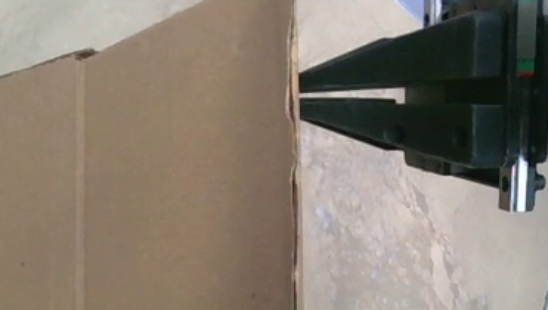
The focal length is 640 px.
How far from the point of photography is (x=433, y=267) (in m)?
0.455

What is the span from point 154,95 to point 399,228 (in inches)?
11.47

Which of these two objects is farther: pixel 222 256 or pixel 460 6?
pixel 460 6

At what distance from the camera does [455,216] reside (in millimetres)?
493

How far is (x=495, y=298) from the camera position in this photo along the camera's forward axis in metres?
0.474

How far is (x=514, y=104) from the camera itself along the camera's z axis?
0.692 ft

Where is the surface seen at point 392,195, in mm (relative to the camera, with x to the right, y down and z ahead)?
(88, 30, 467)

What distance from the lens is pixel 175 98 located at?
0.199m

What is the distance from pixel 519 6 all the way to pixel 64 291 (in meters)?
0.172

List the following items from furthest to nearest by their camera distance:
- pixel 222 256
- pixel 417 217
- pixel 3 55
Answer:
pixel 417 217 > pixel 3 55 > pixel 222 256

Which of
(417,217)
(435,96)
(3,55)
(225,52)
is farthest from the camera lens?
(417,217)

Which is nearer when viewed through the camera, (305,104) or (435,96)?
(435,96)

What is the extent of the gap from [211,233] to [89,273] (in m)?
0.047

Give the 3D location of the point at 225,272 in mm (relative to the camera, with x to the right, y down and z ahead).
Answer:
(-12, 31, 165)

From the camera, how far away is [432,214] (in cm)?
48.0

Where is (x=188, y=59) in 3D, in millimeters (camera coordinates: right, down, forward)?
(-25, -28, 202)

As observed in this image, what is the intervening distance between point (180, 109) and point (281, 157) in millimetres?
43

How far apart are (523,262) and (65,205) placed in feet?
1.364

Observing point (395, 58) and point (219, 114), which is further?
point (395, 58)

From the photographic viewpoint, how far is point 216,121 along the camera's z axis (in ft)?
0.609

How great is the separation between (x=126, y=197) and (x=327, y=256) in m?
0.236

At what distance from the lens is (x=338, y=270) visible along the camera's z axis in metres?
0.411

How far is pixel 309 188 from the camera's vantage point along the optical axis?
0.430 m
